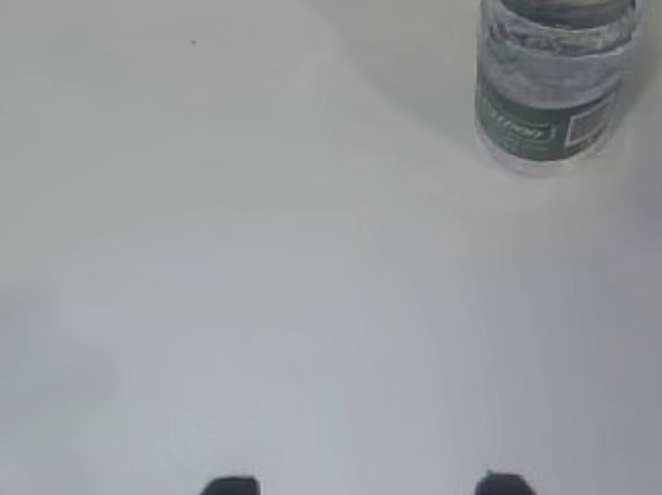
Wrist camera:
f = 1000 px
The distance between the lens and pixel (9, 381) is 46.6 centimetres.
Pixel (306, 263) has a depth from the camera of 46.2 centimetres.
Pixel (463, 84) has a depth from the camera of 47.9 centimetres.
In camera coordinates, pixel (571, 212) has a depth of 45.3 centimetres.
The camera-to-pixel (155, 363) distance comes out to 45.8 centimetres.
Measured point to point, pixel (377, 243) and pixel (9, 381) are 18.3 centimetres apart.
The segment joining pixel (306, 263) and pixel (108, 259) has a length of 9.5 centimetres.
